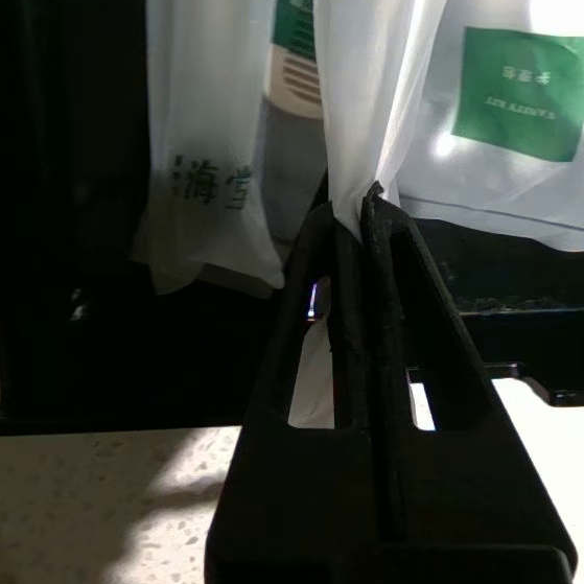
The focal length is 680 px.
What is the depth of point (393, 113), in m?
0.137
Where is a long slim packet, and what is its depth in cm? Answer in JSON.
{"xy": [383, 26], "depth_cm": 13.3}
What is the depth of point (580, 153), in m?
0.159
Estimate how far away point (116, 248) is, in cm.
18.5
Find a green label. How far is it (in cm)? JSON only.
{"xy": [530, 88], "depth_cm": 15.7}
